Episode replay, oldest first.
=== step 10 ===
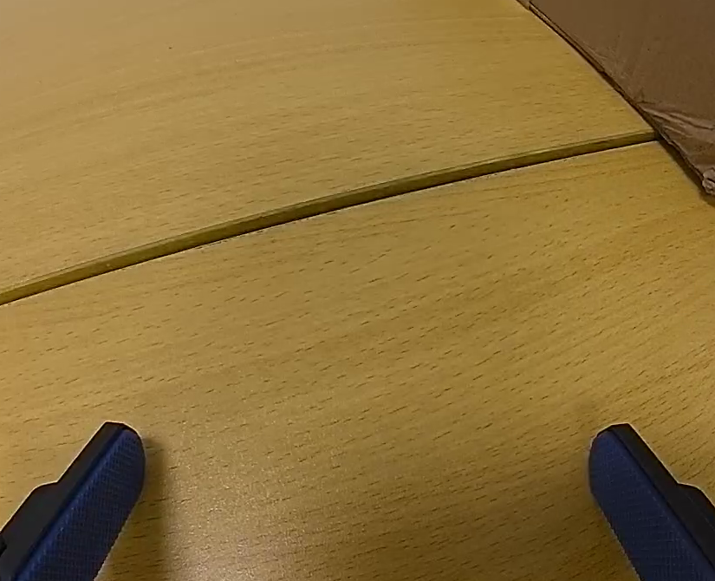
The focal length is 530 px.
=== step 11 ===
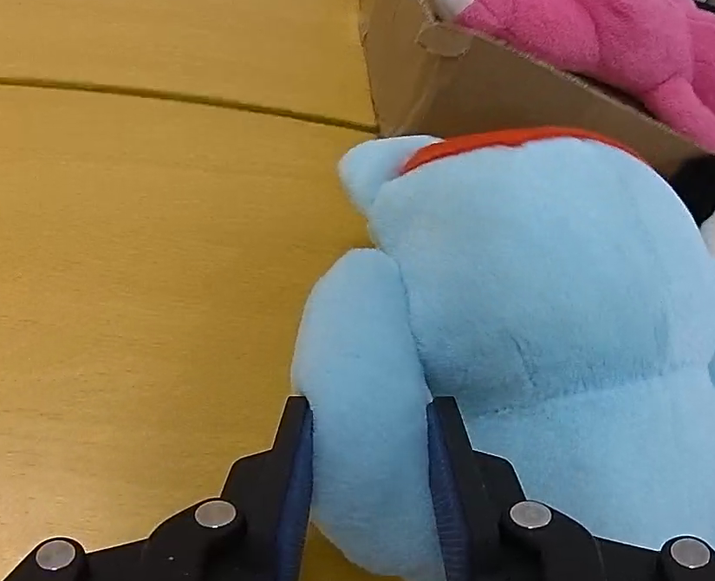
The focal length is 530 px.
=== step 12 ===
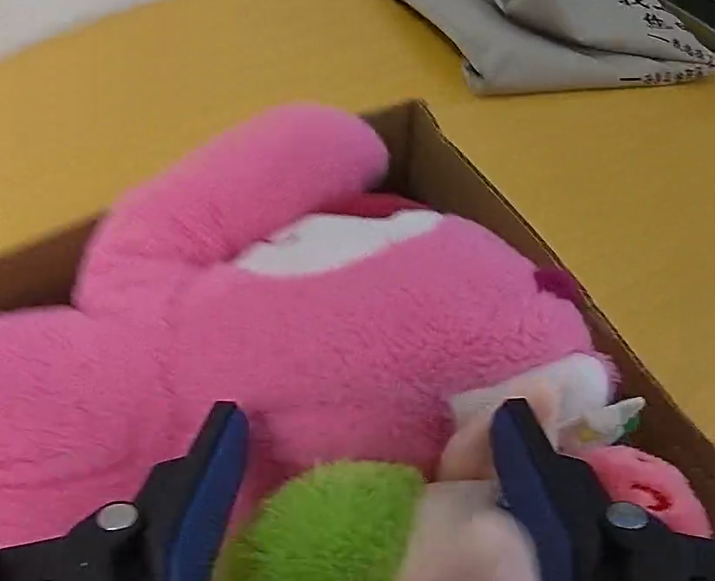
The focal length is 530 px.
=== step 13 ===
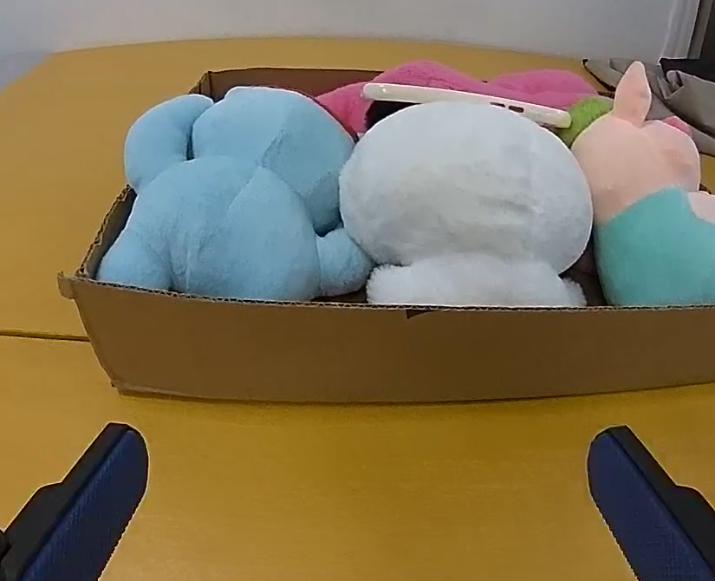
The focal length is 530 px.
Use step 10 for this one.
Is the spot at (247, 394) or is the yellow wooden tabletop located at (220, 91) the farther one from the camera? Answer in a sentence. Of the spot at (247, 394) and the yellow wooden tabletop located at (220, 91), the one with the larger depth is the yellow wooden tabletop located at (220, 91).
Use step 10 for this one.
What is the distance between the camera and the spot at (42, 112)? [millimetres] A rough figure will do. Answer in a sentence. The spot at (42, 112) appears at a camera distance of 190 mm.
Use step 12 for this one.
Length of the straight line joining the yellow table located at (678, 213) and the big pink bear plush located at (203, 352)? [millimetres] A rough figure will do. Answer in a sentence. A string stretched from the yellow table located at (678, 213) to the big pink bear plush located at (203, 352) would measure 333 mm.
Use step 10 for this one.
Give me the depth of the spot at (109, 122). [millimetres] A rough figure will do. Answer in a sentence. Looking through the camera, the spot at (109, 122) is about 181 mm away.
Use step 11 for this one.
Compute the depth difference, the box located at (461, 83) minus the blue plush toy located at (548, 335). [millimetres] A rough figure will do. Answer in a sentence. Depth-wise, the box located at (461, 83) exceeds the blue plush toy located at (548, 335) by 86 mm.
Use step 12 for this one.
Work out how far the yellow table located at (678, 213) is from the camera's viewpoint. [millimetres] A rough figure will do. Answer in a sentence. Seen from the camera, the yellow table located at (678, 213) lies at a depth of 324 mm.
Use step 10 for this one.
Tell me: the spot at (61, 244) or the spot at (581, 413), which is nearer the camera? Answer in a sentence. Looking at the spot at (61, 244) and the spot at (581, 413), the camera sits closer to the spot at (581, 413).
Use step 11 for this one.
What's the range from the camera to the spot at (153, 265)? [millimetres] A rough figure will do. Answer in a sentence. From where the picture was taken, the spot at (153, 265) is about 192 mm away.
